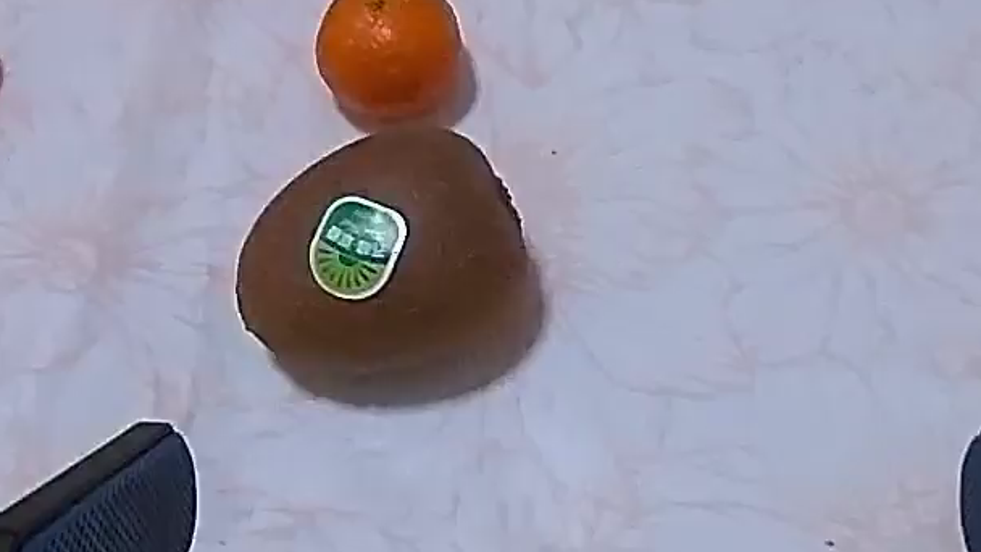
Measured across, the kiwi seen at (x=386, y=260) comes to 6 centimeters.
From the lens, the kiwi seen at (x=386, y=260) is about 24 centimeters away.
